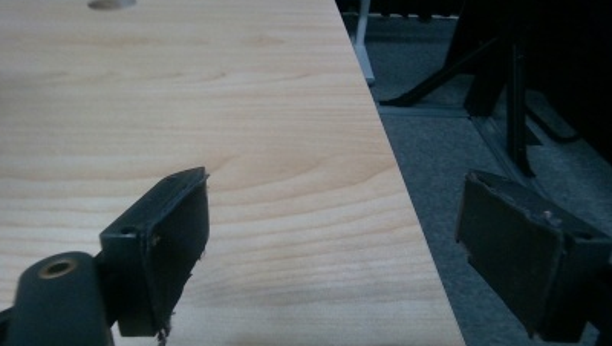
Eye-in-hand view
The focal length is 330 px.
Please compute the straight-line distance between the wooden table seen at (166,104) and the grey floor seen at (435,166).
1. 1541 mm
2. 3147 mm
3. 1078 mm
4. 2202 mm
3
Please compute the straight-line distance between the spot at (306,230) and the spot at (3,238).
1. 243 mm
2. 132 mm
2
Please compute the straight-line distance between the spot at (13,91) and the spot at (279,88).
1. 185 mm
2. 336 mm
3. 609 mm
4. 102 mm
1
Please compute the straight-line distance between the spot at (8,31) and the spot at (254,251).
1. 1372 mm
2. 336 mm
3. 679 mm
2
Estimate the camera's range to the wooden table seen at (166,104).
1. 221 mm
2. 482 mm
1
